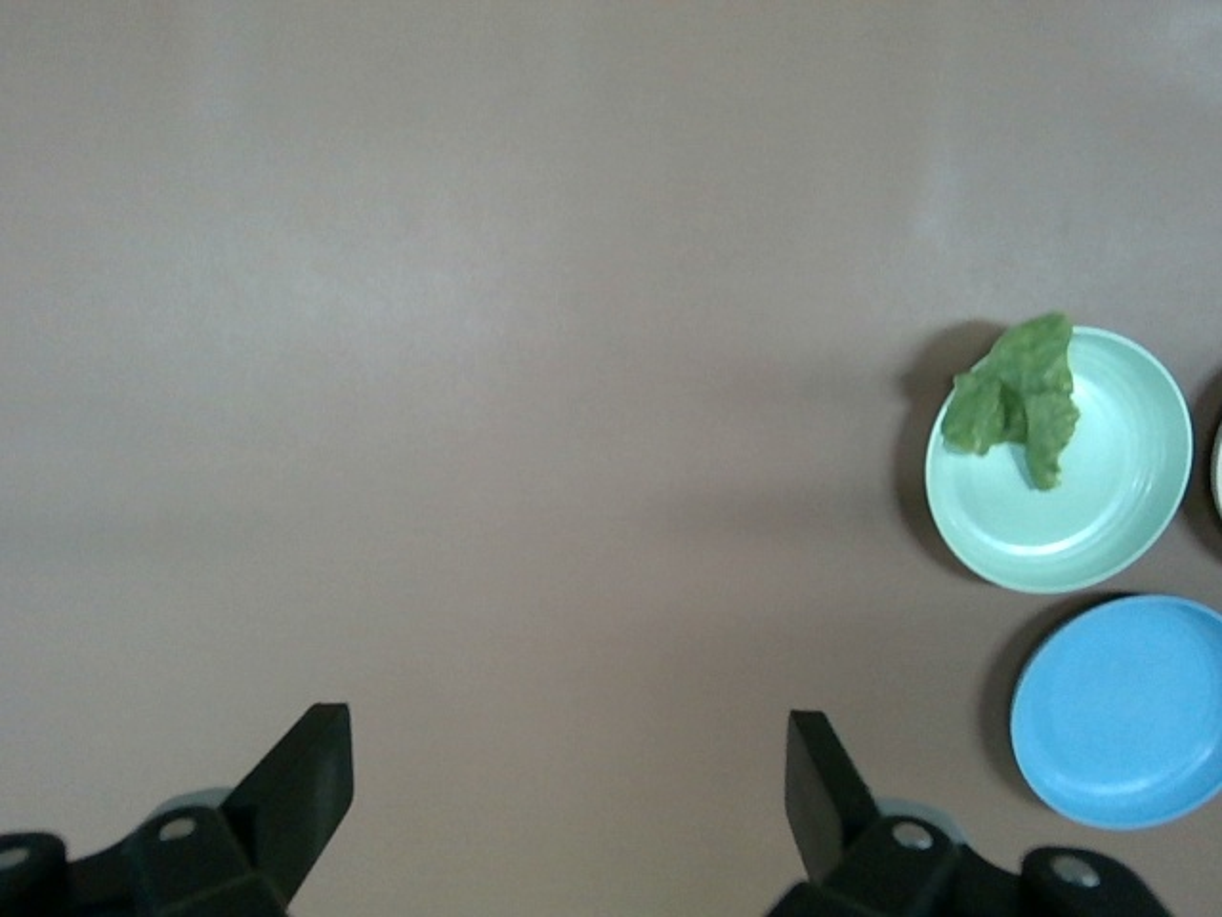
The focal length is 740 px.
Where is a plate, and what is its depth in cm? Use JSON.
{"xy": [1058, 539], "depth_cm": 57.1}
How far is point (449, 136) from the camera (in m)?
0.524
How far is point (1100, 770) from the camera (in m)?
0.605
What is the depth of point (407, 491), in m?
0.566
